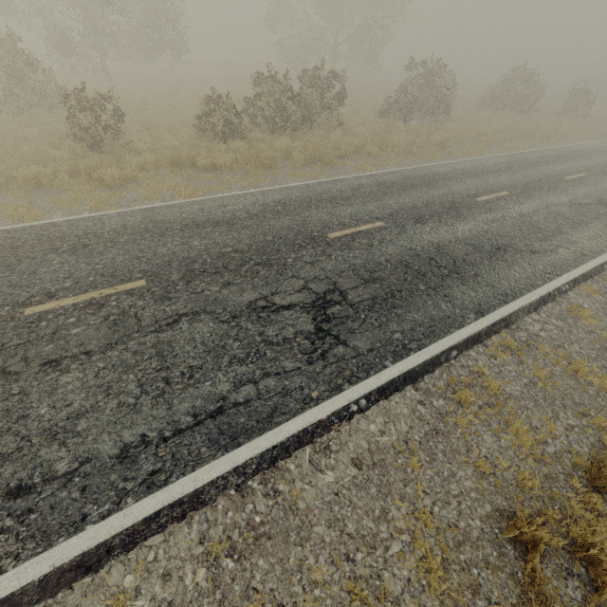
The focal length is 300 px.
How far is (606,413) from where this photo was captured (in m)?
4.37

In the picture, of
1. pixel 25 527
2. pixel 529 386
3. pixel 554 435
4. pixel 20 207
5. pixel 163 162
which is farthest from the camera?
pixel 163 162

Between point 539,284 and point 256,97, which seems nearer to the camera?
point 539,284

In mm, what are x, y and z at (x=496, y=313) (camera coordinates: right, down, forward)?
(3634, 188, 5715)

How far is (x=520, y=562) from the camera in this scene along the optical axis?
3039 mm

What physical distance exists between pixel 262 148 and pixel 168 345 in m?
10.9

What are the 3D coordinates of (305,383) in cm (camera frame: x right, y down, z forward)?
(3, 112, 423)

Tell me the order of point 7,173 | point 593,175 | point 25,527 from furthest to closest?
1. point 593,175
2. point 7,173
3. point 25,527

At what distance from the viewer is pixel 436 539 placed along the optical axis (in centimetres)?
314

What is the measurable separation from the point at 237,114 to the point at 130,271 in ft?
33.6

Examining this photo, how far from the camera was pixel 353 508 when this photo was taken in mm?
3295

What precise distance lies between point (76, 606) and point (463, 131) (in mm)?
23384

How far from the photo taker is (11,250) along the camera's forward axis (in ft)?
19.9

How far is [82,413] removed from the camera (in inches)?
144

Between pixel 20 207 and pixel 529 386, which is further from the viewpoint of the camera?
pixel 20 207

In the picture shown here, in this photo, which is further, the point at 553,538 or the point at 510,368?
the point at 510,368

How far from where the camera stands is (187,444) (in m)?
3.51

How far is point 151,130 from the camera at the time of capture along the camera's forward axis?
12.9 m

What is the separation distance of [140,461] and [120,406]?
783 millimetres

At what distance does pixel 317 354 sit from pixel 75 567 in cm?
335

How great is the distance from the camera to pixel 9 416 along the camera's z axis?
3.55m
